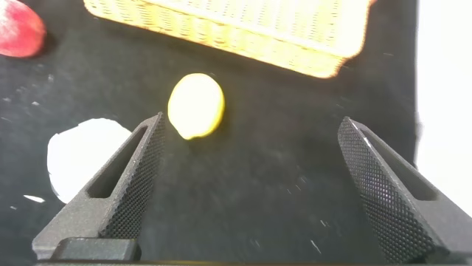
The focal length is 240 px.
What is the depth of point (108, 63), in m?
0.340
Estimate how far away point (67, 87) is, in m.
0.327
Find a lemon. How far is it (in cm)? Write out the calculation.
Pixel: (195, 107)
Edge pixels: (175, 127), (217, 84)
Apparent size = √((217 − 175)² + (127 − 84)²) = 60 px
Real size ≈ 7.6 cm
Depth = focal length × real size / apparent size = 240 × 7.6 / 60 = 30.4 cm
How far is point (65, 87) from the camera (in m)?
0.327
